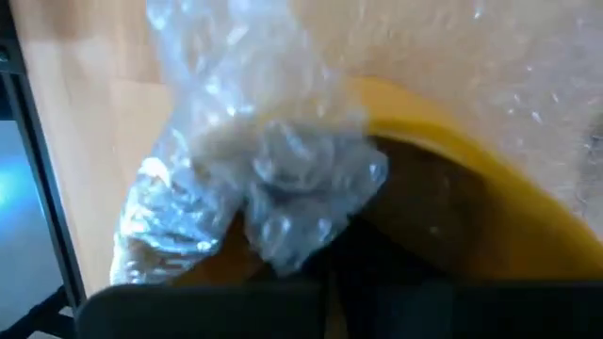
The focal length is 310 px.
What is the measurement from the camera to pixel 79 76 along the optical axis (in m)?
0.16

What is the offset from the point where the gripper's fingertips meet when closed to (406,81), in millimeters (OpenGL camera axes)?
(33, 55, -15)

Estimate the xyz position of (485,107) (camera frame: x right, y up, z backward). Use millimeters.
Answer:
(74, 25, -121)

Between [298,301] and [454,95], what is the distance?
11.7 centimetres

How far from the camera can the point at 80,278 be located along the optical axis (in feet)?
0.72

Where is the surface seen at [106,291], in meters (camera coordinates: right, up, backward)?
(-0.021, -0.013, -0.034)

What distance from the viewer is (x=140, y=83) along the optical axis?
15.2 centimetres

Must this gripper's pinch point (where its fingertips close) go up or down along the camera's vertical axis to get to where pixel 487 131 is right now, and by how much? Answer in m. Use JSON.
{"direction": "up", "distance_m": 0.035}

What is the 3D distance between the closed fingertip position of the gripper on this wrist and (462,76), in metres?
0.08

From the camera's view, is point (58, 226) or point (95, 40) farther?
point (58, 226)

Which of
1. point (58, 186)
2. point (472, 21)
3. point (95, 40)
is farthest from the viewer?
point (58, 186)

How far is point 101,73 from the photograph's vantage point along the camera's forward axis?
0.509ft

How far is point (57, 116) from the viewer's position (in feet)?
0.56

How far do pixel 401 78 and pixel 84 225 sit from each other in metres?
0.21

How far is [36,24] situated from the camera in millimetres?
152

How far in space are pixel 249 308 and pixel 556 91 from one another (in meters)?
0.14

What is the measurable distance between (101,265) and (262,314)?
0.23 meters

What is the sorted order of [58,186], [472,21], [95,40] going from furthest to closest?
[58,186], [95,40], [472,21]

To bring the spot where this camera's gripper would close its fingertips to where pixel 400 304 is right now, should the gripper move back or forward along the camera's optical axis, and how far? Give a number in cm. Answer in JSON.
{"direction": "back", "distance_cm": 6.0}

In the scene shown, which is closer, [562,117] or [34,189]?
[562,117]

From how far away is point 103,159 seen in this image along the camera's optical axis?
6.91 inches

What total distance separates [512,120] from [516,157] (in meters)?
0.02

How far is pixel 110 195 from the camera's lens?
18.4 centimetres

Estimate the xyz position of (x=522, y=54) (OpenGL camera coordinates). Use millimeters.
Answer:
(82, 43, -112)

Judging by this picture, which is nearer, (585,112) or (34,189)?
(585,112)

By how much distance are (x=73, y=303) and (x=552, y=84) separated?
32.9 cm

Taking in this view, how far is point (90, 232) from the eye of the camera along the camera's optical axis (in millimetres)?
200
